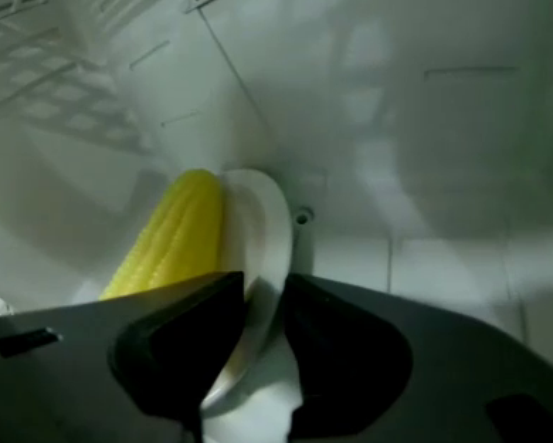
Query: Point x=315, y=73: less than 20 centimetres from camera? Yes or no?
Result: yes
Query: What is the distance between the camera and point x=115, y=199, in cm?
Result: Maybe 18 centimetres.
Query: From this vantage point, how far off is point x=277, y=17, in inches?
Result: 3 inches or so.
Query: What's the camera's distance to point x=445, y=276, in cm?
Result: That's 10 centimetres.
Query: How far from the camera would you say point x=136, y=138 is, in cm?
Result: Its depth is about 19 centimetres.
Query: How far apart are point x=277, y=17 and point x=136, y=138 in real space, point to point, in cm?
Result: My estimate is 19 centimetres.
